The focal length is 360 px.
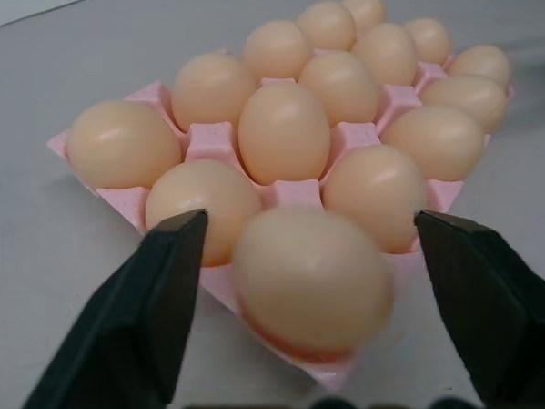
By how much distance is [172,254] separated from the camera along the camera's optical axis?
0.074 metres

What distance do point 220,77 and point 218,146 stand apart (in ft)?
0.102

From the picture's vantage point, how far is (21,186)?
154 mm

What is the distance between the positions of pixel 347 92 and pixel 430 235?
86 mm

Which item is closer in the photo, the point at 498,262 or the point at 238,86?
the point at 498,262

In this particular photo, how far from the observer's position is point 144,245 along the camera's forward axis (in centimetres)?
7.6

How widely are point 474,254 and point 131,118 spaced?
117 mm

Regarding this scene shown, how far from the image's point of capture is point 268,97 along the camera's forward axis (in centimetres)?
13.8

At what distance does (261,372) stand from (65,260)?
0.279ft

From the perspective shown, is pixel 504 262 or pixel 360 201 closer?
pixel 504 262

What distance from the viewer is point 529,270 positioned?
67 millimetres

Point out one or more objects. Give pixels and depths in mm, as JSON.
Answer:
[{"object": "egg", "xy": [313, 277], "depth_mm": 95}]

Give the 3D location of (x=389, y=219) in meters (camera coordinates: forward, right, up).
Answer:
(0.122, 0.040, -0.005)

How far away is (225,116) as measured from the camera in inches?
5.86

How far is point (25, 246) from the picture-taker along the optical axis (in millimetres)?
138

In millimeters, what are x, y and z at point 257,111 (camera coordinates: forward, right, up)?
(138, -6, 36)

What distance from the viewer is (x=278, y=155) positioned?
13.6 centimetres

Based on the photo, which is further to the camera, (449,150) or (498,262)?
(449,150)
